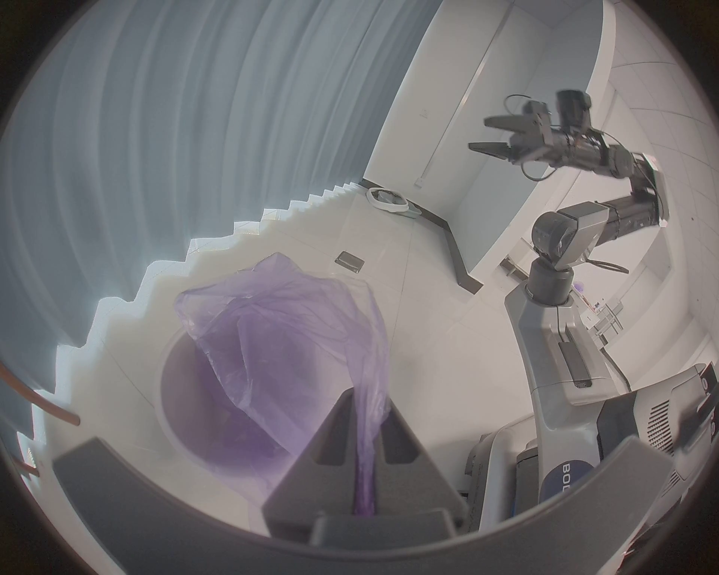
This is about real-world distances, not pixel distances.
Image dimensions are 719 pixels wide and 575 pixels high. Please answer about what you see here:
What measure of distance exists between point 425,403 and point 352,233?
91.0cm

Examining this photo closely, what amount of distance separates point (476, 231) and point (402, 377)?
120.1 centimetres

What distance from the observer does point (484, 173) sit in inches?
56.84

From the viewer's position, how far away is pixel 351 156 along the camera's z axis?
1385 mm

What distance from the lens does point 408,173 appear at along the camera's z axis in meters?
1.79

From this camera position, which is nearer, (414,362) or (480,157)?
(414,362)

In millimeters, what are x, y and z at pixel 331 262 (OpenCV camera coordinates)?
(-120, -109, 836)

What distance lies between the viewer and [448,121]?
54.26 inches

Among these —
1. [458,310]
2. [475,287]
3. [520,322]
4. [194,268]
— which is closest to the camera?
[520,322]

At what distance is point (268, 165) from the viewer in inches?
26.85

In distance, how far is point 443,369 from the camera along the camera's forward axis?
2.071 ft

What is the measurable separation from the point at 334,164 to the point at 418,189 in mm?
1035

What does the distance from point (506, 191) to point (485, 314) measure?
814 millimetres

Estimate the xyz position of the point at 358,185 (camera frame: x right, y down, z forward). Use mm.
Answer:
(-3, -1112, 1951)

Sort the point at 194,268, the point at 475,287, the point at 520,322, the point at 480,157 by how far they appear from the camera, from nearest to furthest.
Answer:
1. the point at 520,322
2. the point at 194,268
3. the point at 475,287
4. the point at 480,157

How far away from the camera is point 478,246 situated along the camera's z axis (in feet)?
3.72

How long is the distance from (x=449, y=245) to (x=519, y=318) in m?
1.45

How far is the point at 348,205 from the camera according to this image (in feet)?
4.63

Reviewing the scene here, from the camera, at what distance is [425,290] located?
951mm

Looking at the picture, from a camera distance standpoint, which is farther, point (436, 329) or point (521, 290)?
point (436, 329)

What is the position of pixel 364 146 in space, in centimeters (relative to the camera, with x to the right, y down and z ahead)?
(5.4, -126.0, 148.9)

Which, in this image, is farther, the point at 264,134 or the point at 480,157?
the point at 480,157

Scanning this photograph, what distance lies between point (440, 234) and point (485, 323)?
1.06 metres
